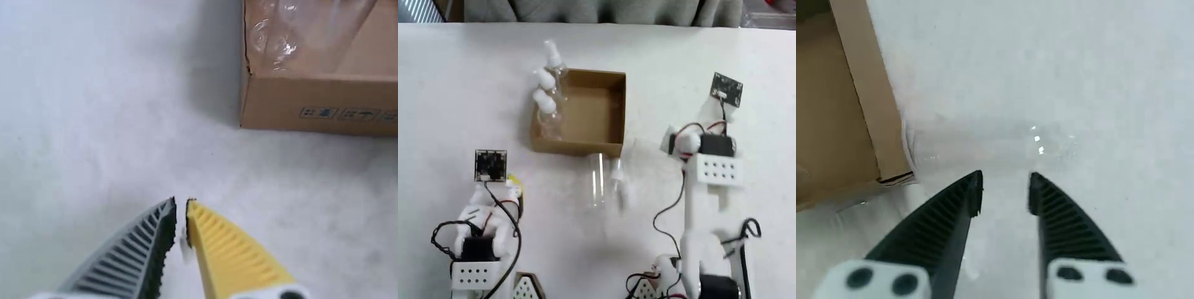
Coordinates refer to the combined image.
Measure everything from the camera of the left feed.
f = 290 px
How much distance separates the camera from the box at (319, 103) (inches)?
6.1
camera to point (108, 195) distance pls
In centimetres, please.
17.0
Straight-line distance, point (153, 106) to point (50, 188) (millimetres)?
80
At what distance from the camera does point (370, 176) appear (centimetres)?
16.4
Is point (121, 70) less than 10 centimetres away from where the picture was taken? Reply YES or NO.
NO
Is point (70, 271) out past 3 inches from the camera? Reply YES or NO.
YES
